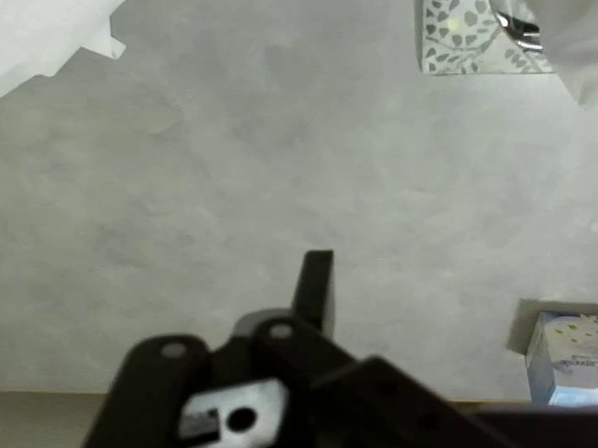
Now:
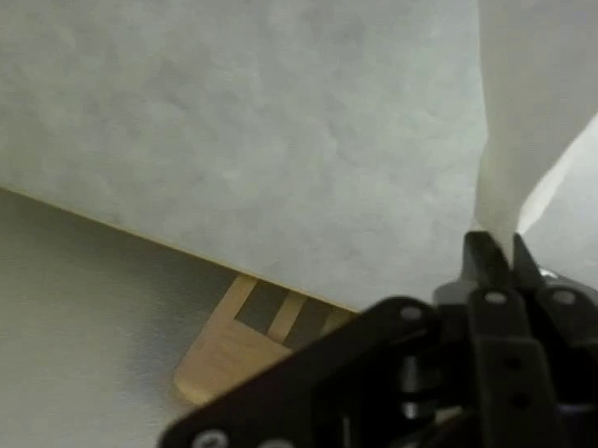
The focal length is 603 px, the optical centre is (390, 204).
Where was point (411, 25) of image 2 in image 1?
[360, 105]
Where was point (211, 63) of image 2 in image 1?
[149, 212]
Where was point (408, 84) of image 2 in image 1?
[381, 168]
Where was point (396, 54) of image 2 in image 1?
[354, 141]
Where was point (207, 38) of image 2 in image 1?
[133, 189]
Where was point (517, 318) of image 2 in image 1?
on the gripper
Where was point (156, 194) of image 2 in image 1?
hidden
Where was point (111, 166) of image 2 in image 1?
[89, 341]
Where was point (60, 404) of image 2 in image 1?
out of view
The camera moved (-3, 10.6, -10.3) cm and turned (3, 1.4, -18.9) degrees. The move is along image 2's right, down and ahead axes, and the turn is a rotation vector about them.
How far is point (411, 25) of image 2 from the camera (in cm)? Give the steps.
In image 1: (360, 105)
Lens distortion: small
Without the rotation = (360, 105) rotated by (-3, -1.4, 18.9) degrees = (374, 130)
Shift in y = 130 - 25 = 105 px
Pixels from centre = 130 - 204 = -74 px
Depth = (focal length × move down - pixels from centre × move ahead) / shift = (603 × 10.6 - (-74) × (-10.3)) / 105 = (6391.8 - 762.2) / 105 = 5629.6 / 105 = 53.6 cm
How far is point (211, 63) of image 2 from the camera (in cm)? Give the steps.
In image 1: (149, 212)
Lens distortion: small
Without the rotation = (149, 212) rotated by (-3, -1.4, 18.9) degrees = (138, 162)
Shift in y = 162 - 63 = 99 px
Pixels from centre = 162 - 204 = -42 px
Depth = (focal length × move down - pixels from centre × move ahead) / shift = (603 × 10.6 - (-42) × (-10.3)) / 99 = (6391.8 - 432.6) / 99 = 5959.2 / 99 = 60.2 cm
